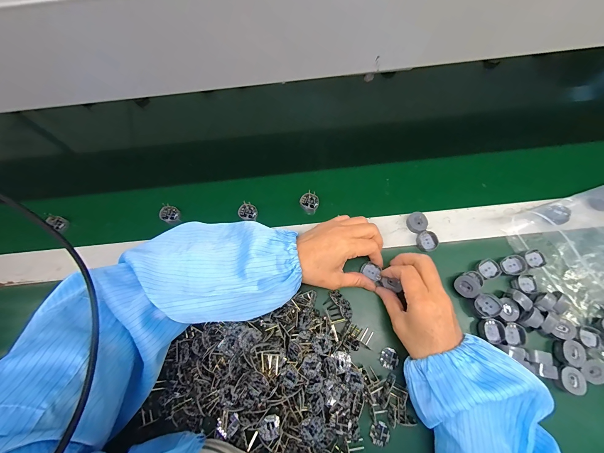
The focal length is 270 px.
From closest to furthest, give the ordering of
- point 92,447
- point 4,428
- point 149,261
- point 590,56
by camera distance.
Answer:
point 4,428, point 92,447, point 149,261, point 590,56

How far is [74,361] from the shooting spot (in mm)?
234

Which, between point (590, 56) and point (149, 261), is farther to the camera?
point (590, 56)

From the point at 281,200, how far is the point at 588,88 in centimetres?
104.2

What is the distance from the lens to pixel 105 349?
25.8 cm

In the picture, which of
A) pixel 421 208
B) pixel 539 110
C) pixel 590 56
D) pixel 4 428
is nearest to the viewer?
pixel 4 428

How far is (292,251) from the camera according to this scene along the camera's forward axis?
0.328 m

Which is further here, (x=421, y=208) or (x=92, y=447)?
(x=421, y=208)

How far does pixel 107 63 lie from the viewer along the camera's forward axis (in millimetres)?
190

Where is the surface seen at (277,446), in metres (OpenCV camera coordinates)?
(-0.028, 0.249, 0.304)

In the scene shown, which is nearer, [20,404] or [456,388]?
[20,404]

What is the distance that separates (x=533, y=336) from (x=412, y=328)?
18.3 cm

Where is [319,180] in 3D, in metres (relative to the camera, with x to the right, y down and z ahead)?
(0.029, -0.076, 0.448)

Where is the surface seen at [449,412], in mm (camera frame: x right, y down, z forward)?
(136, 172, 248)

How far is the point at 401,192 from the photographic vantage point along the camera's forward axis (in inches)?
16.83

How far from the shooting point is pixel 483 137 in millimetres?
910

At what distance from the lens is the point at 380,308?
36.3cm

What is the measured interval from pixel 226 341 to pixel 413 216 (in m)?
0.302

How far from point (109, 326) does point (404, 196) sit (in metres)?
0.417

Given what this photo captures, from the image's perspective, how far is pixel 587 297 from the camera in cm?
35.2

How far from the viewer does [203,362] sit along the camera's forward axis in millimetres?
328

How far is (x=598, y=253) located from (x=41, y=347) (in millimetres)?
641

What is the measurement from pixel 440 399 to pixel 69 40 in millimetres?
391
